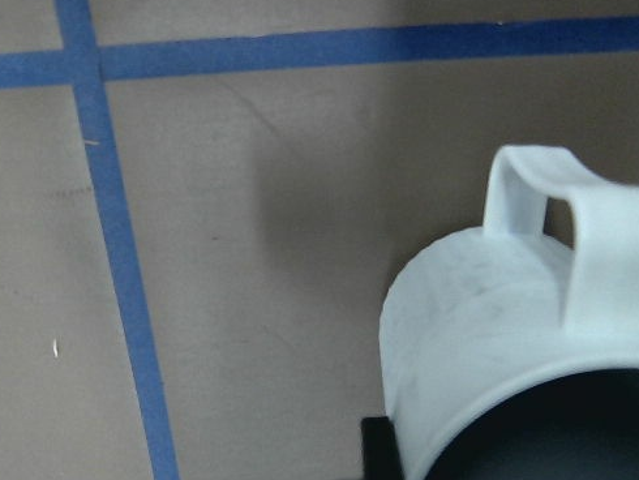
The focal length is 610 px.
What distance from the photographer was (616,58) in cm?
18.2

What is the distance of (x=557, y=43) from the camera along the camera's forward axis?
0.594ft

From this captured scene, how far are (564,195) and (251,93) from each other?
0.322 feet

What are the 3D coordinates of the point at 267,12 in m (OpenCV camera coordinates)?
(-0.015, -0.066, 0.179)

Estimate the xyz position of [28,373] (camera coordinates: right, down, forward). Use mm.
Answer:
(-107, 49, 226)

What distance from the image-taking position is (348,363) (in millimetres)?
223

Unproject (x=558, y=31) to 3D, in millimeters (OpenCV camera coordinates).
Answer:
(71, -62, 180)

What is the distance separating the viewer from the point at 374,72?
0.18 meters

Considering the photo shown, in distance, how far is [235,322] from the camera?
218mm

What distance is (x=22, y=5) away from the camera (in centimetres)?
18.0

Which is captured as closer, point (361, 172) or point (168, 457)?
point (361, 172)

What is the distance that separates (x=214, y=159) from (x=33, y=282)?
0.256 ft

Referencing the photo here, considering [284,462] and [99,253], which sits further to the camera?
[284,462]

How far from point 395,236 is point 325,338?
46 millimetres

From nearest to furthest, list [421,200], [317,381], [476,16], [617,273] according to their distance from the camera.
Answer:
[617,273], [476,16], [421,200], [317,381]

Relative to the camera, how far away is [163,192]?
200mm

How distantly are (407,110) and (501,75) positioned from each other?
0.03 m

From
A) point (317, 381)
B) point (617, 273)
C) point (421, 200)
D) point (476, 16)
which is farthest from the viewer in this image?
point (317, 381)

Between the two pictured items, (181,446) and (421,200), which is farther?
(181,446)

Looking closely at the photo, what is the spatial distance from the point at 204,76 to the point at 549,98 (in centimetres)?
10.6

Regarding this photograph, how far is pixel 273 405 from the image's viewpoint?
23.1cm

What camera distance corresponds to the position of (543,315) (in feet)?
0.46

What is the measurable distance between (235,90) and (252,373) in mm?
102
